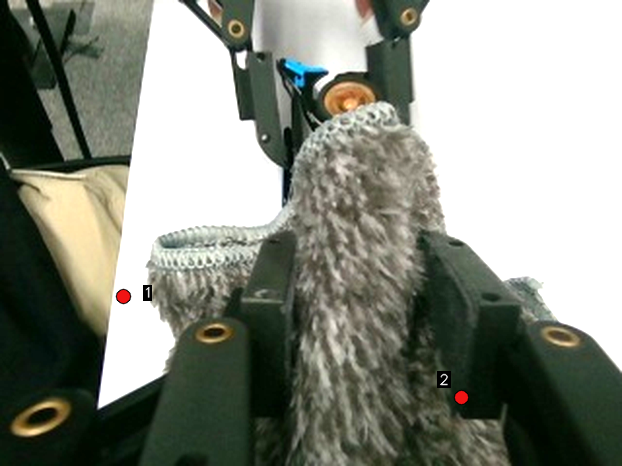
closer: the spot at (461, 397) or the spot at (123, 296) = the spot at (461, 397)
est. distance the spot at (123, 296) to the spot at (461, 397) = 14.7 cm
